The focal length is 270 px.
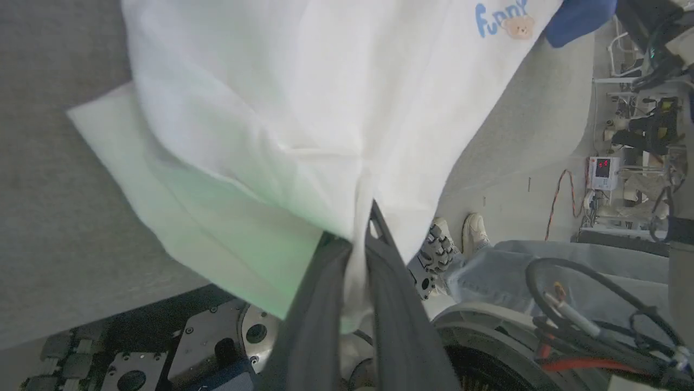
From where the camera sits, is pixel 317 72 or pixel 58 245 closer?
pixel 58 245

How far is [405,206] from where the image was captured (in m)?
0.18

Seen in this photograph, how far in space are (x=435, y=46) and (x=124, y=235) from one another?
21.0 centimetres

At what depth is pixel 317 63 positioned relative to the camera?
0.14 metres

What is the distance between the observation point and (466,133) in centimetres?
20.9

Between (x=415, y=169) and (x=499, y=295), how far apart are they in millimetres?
627

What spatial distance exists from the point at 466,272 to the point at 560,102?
0.50 m

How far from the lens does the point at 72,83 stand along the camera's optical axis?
85mm

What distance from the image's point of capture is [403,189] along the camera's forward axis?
0.580 feet

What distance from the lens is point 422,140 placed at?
0.620 ft

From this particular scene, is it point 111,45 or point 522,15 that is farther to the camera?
point 522,15

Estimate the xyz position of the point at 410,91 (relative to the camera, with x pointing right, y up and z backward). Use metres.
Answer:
(0.042, 0.061, -0.172)

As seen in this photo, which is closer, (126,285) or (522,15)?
(126,285)

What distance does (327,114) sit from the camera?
0.15m

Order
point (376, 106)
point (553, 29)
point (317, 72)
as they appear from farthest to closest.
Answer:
point (553, 29) > point (376, 106) > point (317, 72)

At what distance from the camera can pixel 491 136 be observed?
0.27 m

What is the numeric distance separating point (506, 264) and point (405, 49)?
71.4cm

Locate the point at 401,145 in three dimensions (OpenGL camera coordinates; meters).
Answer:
(0.037, 0.027, -0.178)

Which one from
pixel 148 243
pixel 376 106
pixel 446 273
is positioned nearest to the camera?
pixel 148 243

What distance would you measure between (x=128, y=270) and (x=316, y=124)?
10.7 centimetres

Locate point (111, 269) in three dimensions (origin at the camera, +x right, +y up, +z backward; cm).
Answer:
(-9.5, -3.4, -10.4)

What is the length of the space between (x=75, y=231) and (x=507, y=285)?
30.85 inches

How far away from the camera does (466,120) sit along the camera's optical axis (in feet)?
0.69
